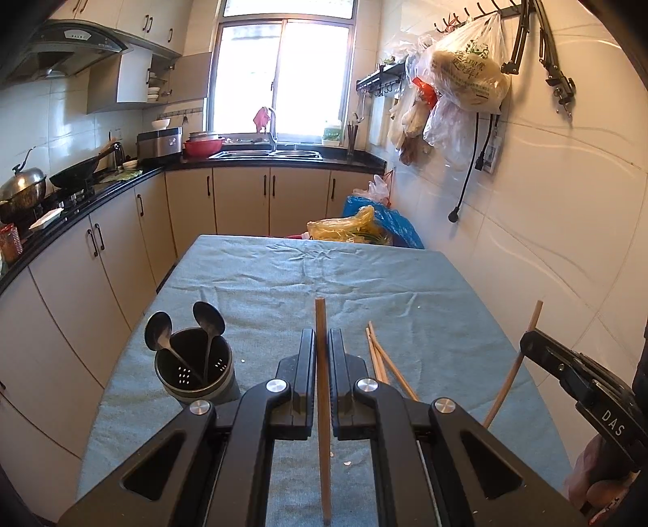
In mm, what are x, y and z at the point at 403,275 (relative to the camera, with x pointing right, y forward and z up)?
(190, 560, -10)

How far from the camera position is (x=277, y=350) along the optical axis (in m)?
0.348

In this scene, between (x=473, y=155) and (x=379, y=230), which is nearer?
(x=473, y=155)

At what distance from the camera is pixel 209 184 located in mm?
1395

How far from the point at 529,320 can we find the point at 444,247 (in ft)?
1.503

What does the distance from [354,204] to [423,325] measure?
73.5 centimetres

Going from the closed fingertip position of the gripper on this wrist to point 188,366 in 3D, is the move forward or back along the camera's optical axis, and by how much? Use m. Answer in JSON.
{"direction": "forward", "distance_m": 0.094}

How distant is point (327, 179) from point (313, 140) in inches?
27.19

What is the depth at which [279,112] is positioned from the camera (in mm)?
1721

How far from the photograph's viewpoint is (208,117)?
5.370 feet

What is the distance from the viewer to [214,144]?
1.524 metres

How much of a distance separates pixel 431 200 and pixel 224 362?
96.3 cm

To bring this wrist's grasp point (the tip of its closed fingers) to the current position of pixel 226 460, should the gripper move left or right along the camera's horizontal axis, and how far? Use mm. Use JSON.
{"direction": "left", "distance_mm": 24}

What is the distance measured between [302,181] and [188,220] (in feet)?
2.727

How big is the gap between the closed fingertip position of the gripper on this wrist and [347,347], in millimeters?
255

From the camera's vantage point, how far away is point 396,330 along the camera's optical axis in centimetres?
40.9

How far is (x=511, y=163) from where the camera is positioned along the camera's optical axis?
1.560ft

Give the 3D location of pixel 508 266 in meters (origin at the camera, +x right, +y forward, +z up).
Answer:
(0.490, 0.521, 0.012)

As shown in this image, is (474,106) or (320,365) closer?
(320,365)

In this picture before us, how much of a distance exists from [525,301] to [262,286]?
0.612 m

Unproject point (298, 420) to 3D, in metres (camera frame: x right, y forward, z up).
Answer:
(-0.007, 0.067, -0.046)

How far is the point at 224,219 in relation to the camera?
1.543 metres

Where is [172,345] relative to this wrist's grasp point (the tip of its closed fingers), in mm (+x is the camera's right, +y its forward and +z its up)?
(-155, 87, -42)

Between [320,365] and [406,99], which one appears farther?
[406,99]

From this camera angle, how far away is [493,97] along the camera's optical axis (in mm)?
408

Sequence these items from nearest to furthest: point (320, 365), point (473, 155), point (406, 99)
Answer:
1. point (320, 365)
2. point (473, 155)
3. point (406, 99)

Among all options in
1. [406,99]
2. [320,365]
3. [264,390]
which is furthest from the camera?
[406,99]
